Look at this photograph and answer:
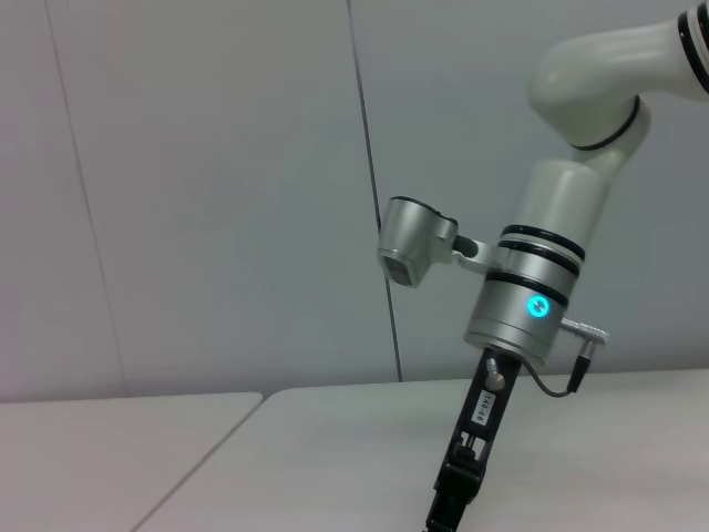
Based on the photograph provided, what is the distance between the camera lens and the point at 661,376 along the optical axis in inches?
27.03

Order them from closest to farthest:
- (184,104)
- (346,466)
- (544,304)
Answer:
(544,304) → (346,466) → (184,104)

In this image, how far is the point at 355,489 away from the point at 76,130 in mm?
523

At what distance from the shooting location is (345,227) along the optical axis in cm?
75.4

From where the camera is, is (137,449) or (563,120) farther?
(137,449)

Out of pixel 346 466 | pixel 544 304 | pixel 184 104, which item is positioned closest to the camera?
pixel 544 304

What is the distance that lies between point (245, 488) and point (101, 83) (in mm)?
478

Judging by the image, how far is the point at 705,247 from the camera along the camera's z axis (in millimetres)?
676

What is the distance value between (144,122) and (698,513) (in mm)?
650

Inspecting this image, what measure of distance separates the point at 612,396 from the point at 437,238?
318 mm

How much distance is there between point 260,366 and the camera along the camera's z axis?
819mm

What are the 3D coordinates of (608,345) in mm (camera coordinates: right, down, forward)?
(278, 81, 722)

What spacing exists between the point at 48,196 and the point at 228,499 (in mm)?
456

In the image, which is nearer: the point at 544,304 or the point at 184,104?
the point at 544,304

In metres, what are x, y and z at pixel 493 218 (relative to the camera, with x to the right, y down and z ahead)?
(0.155, -0.053, 0.716)

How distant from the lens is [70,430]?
77.2cm

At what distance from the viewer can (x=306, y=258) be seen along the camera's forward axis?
772 mm

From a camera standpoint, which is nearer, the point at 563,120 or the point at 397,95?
the point at 563,120

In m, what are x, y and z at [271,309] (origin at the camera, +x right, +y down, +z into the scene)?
(-0.089, 0.048, 0.797)

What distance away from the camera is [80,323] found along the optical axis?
0.854m

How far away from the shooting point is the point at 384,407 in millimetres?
711

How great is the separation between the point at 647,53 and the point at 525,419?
1.146ft

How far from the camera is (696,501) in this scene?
1.529 ft
